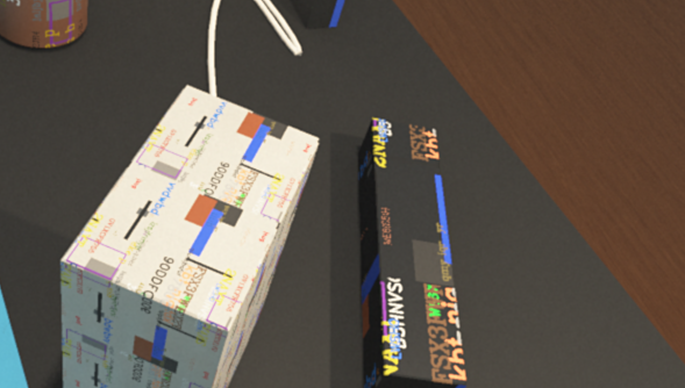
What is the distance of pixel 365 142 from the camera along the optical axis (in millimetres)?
527

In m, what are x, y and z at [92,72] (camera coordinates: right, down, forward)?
(-0.174, -0.085, 0.529)

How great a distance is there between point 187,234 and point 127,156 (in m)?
0.229

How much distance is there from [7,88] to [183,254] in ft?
0.970

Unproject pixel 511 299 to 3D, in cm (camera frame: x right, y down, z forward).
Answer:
(10.6, 6.6, 49.6)

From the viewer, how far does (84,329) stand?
0.287 meters

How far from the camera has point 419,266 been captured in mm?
446

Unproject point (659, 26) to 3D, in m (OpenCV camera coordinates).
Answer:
(0.971, -0.516, 2.453)

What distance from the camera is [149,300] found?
0.259 m

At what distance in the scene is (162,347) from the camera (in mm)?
279

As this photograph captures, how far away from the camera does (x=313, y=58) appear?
23.68 inches

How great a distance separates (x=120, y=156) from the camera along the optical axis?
0.487 meters

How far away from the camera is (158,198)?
0.285m

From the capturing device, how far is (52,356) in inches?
15.35
